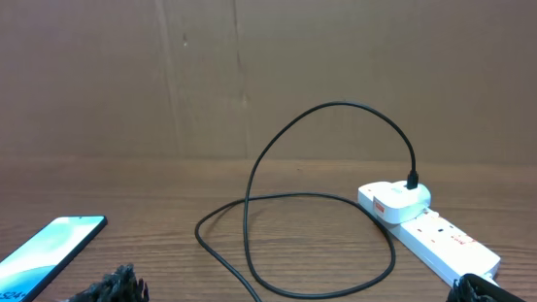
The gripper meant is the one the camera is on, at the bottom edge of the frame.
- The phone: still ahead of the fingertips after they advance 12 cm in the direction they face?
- Yes
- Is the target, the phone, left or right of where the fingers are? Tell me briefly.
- My answer: left.
